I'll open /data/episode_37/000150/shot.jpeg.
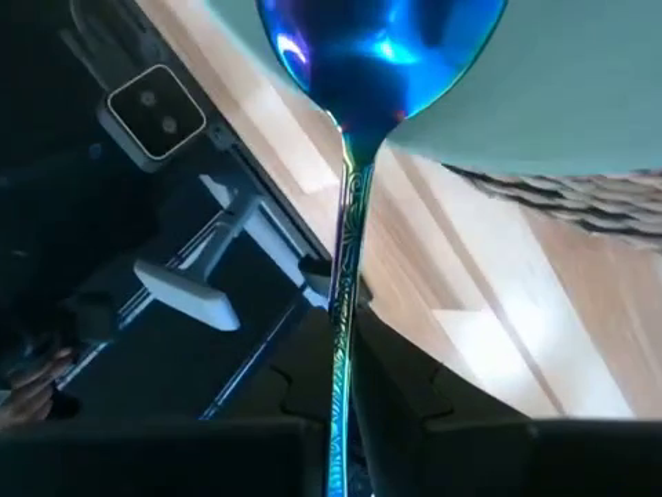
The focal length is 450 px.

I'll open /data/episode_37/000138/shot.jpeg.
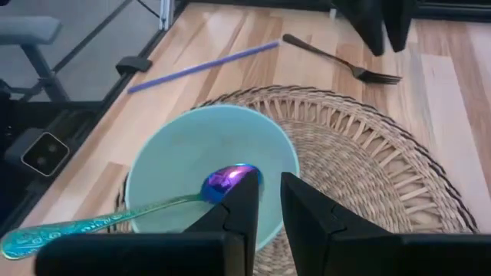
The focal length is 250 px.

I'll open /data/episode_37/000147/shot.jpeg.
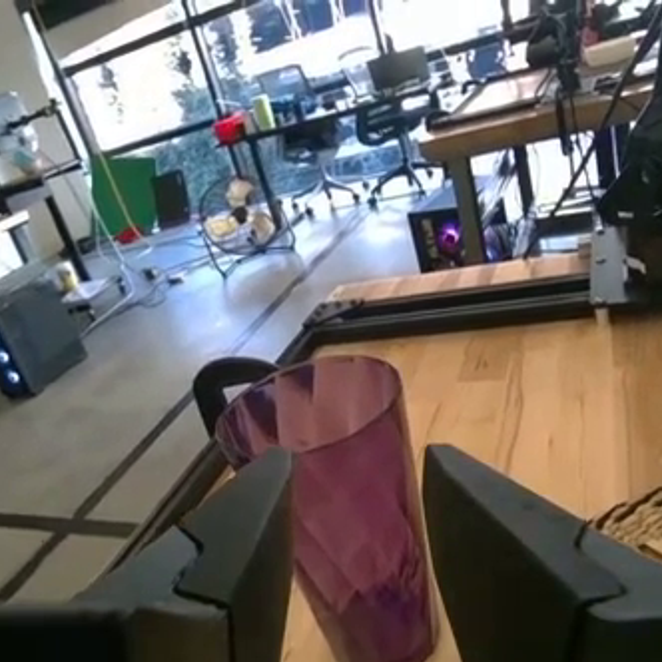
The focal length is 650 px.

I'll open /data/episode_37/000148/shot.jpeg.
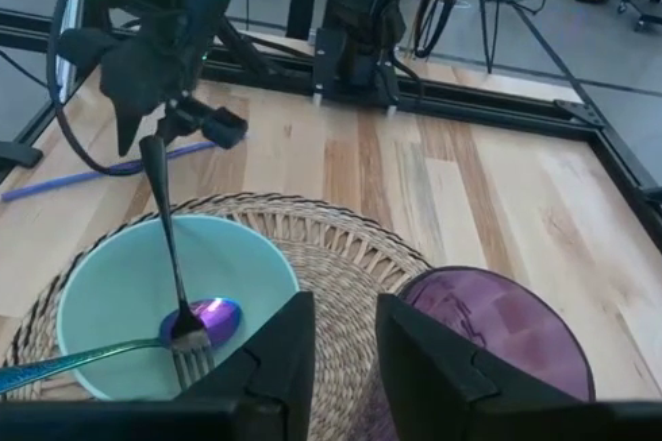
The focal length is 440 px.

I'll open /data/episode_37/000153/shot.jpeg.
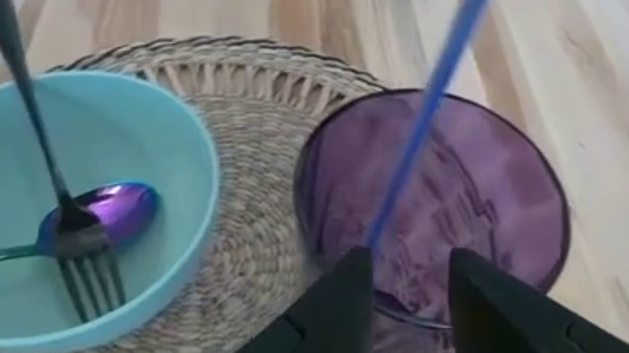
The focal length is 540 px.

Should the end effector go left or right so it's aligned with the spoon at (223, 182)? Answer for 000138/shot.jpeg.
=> Left
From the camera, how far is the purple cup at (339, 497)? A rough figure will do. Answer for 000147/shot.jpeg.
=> Approx. 282 mm
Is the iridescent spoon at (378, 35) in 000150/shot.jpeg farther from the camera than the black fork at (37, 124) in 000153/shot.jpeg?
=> Nope
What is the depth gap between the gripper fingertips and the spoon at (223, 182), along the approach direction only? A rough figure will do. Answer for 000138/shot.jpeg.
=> Approx. 120 mm
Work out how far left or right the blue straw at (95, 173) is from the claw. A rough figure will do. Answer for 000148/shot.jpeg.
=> 233 mm left
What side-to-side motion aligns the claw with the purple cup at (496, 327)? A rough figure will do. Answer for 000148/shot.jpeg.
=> 86 mm right
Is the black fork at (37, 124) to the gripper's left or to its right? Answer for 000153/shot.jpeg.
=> Left
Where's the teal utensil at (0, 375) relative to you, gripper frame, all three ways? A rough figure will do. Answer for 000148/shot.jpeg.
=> 156 mm left, 79 mm down, 74 mm forward
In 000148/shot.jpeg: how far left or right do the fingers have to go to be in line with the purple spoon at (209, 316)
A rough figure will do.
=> 80 mm left
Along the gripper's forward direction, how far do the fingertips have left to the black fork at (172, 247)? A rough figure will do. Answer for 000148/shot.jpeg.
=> Approx. 198 mm
